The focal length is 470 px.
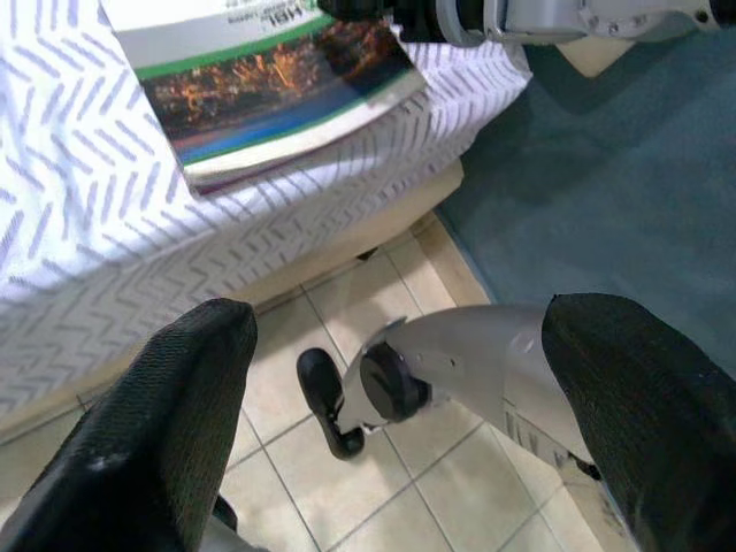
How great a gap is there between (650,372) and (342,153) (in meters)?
0.342

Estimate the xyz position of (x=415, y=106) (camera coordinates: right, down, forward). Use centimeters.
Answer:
(4.2, -15.2, 41.6)

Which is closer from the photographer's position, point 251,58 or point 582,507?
point 251,58

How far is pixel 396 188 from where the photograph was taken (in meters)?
0.533

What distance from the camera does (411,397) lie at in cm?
42.7

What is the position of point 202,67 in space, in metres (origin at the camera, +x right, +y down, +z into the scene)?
(-0.122, -0.155, 0.342)

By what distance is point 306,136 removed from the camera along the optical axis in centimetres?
35.9

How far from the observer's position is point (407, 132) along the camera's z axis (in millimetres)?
414

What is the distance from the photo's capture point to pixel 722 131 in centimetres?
47.4

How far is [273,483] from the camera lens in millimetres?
699

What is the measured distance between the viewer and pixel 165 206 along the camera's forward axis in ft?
1.071

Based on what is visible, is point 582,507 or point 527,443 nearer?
point 527,443

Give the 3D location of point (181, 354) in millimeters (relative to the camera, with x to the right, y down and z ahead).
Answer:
(-29, 12, 72)

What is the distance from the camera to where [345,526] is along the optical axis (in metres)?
0.729

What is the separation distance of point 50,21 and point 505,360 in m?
0.385

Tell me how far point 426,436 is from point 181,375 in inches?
31.92

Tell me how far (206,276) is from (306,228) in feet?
0.352

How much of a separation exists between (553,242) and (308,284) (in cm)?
40.1

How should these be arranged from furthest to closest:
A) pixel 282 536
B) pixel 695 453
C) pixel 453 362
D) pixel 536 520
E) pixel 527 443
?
pixel 536 520 > pixel 282 536 > pixel 453 362 > pixel 527 443 > pixel 695 453

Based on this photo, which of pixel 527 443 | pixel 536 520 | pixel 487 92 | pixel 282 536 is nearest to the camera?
pixel 527 443

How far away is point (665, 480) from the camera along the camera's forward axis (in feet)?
0.212

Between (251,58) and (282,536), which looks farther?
(282,536)
